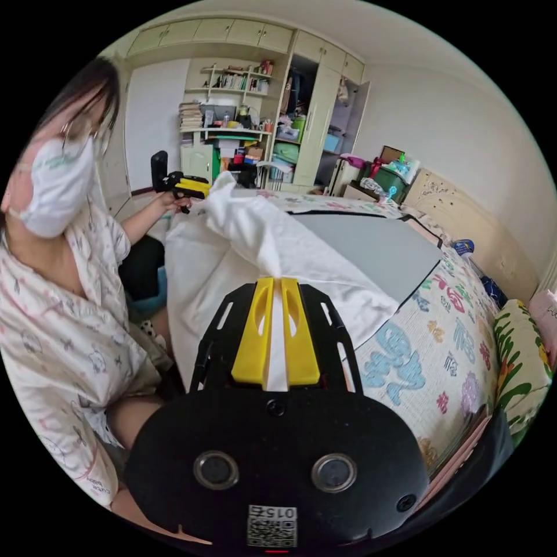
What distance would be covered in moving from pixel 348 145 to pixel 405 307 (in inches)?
158.64

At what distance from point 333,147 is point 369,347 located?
4276mm

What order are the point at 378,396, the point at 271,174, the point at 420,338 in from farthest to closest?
the point at 271,174
the point at 420,338
the point at 378,396

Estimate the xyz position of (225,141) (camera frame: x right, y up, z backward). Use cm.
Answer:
(-101.1, 266.4, -233.7)

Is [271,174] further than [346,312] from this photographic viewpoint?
Yes

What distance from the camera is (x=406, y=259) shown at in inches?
28.15

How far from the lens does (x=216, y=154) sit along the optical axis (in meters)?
2.45

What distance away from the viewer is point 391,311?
0.39m

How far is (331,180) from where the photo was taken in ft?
9.43

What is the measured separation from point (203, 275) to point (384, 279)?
0.60 m

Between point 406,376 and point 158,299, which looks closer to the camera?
point 406,376

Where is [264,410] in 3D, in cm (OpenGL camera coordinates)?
(-0.5, -4.2, -4.4)

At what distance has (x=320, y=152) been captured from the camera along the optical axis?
2817mm

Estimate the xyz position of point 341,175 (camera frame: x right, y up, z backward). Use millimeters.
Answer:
(1184, 1982, -2562)

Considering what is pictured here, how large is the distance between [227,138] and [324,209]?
8.872ft

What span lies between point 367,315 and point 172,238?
0.63 m

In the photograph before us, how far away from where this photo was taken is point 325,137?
2.58 m

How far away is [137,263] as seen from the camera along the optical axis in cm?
64.6

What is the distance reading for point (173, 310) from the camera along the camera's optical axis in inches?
12.36

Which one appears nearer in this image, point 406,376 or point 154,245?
point 406,376

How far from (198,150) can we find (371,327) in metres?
3.30

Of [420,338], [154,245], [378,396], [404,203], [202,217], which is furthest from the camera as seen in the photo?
[404,203]

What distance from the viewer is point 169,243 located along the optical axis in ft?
1.48
